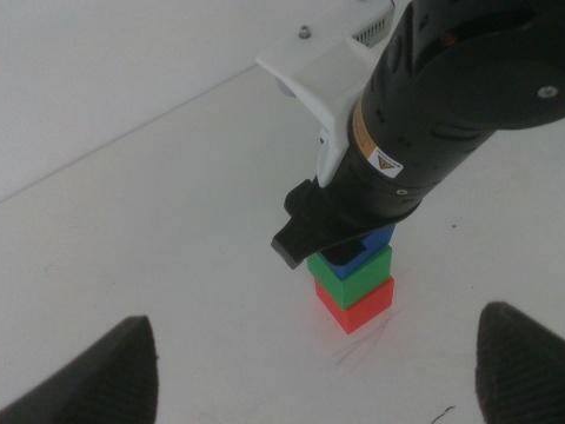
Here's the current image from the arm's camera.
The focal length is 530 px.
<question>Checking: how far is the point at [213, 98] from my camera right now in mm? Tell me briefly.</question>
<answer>About 699 millimetres.</answer>
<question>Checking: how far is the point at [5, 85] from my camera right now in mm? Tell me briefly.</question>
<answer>About 550 millimetres.</answer>
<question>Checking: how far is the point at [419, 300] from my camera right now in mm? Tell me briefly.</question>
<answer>About 489 millimetres.</answer>
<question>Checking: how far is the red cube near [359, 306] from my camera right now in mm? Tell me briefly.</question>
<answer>About 441 millimetres.</answer>
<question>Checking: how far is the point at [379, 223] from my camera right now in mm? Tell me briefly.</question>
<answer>About 289 millimetres.</answer>
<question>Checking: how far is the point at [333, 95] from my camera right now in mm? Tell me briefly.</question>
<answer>About 263 millimetres.</answer>
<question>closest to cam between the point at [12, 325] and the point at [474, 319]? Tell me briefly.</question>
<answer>Going with the point at [474, 319].</answer>
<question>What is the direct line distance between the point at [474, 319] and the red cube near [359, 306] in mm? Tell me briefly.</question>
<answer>Roughly 114 millimetres.</answer>
